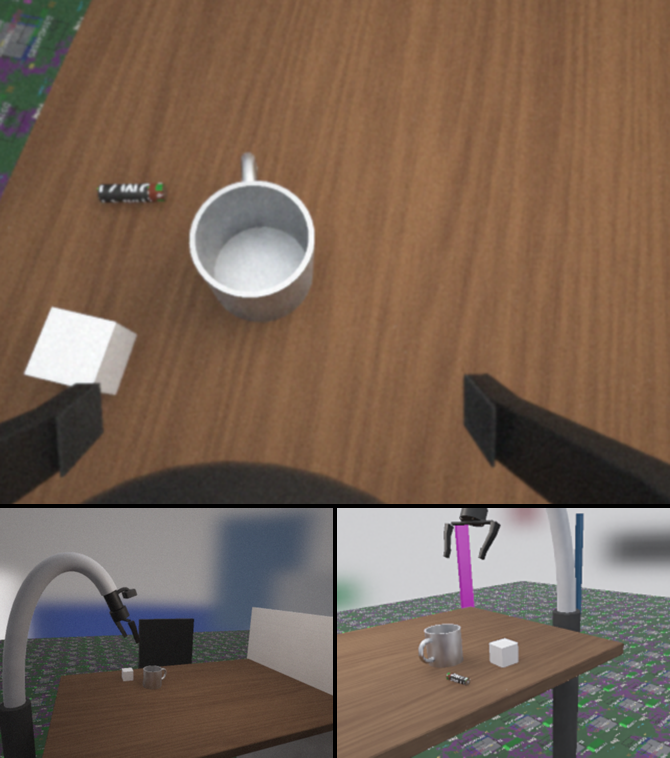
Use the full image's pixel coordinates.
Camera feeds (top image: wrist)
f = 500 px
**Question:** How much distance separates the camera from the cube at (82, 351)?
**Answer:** About 315 mm.

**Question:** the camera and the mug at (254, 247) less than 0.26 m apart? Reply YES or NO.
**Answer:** NO.

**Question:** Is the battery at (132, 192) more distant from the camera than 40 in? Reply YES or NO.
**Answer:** NO.

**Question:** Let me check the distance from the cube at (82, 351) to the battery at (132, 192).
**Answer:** About 130 mm.

